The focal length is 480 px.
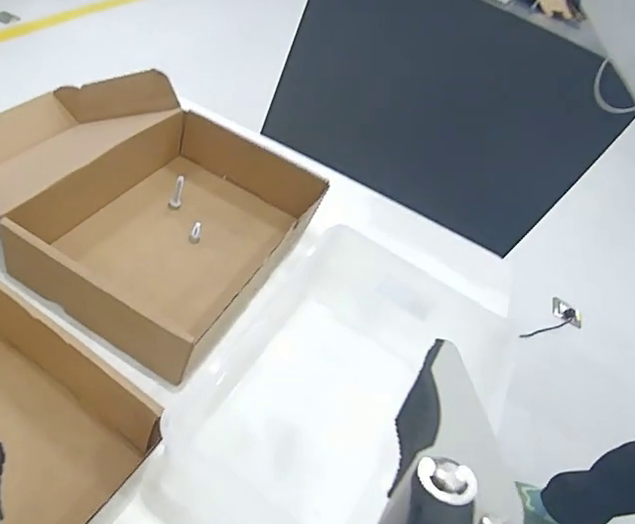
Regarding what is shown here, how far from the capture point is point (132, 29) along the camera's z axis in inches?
105.29

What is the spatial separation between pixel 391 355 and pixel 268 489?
218mm

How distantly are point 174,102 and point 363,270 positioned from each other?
332mm

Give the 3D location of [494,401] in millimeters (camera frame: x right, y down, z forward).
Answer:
(147, 119, 438)

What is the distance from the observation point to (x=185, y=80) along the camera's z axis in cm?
246.8

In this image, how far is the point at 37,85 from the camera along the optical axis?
193.4 cm

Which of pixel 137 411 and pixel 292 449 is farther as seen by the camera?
pixel 292 449

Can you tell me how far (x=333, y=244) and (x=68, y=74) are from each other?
2.142m

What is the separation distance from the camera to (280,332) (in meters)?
0.497

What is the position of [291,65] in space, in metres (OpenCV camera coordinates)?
(-0.071, -0.502, 1.302)

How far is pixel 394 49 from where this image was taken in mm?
1212

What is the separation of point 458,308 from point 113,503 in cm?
35.5

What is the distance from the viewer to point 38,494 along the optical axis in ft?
0.932

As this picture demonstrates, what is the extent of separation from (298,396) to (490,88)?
0.977m

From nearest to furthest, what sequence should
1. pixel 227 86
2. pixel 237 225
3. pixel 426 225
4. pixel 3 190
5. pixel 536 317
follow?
1. pixel 3 190
2. pixel 237 225
3. pixel 426 225
4. pixel 536 317
5. pixel 227 86

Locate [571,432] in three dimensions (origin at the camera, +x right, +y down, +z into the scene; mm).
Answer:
(811, 554, 1707)

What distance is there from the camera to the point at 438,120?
125.9 centimetres

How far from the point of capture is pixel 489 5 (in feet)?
3.699

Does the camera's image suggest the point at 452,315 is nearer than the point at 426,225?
Yes

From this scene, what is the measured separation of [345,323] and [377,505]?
0.200 m

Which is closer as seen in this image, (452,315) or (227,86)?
(452,315)

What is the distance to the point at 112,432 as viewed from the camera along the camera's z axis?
34.0 centimetres

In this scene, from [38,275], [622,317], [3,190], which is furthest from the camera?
[622,317]
